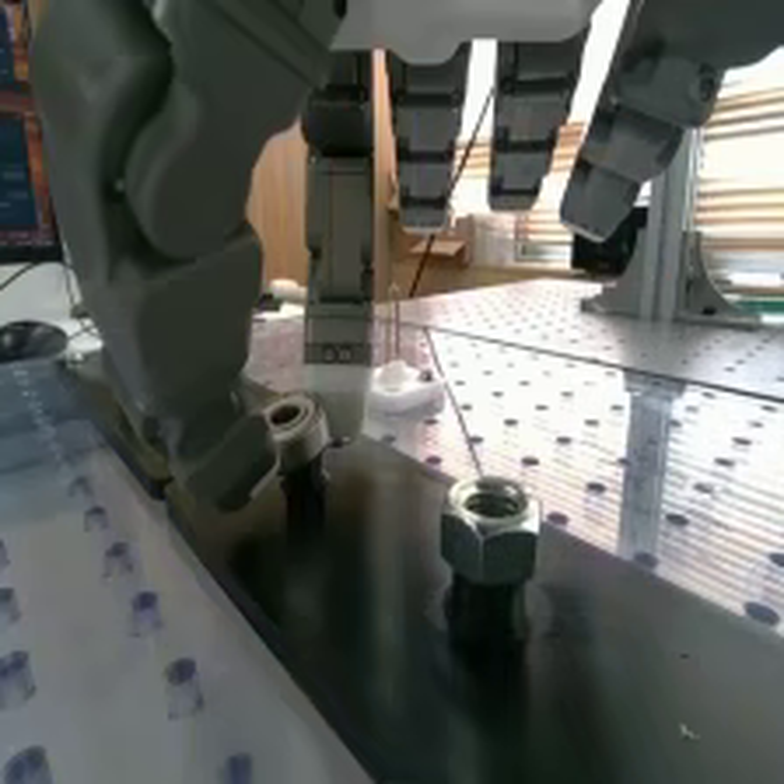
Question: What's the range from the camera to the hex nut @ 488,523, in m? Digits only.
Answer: 0.087

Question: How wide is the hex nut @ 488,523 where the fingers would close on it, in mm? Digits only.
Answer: 18

